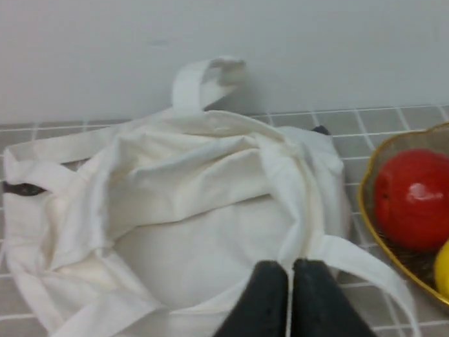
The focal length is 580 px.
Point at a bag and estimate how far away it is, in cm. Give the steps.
Position in the image: (185, 195)
Opposite edges: (6, 256), (342, 186)
Span in pixels = sqrt((342 - 6)**2 + (256 - 186)**2) = 343 px
True span ~ 25.6 cm
Distance from the camera = focal length * true span / span in pixels = 580 * 25.6 / 343 = 43.3 cm
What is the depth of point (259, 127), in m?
0.440
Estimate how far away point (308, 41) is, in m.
0.589
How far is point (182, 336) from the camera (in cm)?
34.4
